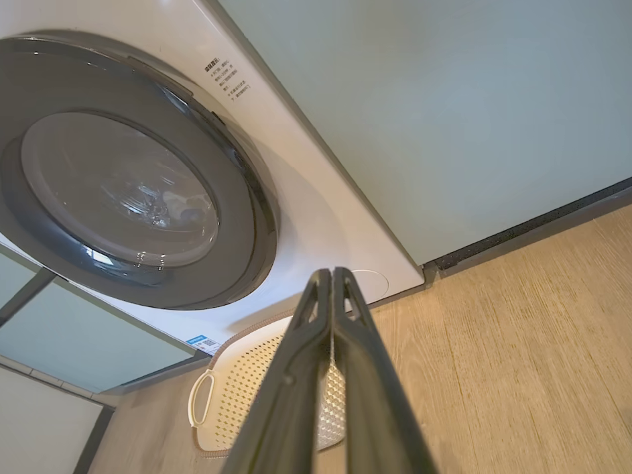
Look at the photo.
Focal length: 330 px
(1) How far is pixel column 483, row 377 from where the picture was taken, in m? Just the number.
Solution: 0.481
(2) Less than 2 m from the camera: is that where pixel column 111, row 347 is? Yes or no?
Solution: Yes.
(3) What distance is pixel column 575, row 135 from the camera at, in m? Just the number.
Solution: 0.401
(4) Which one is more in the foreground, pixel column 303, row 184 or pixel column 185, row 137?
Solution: pixel column 185, row 137
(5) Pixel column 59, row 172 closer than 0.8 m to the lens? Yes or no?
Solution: Yes.
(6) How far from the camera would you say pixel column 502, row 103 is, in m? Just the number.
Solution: 0.380
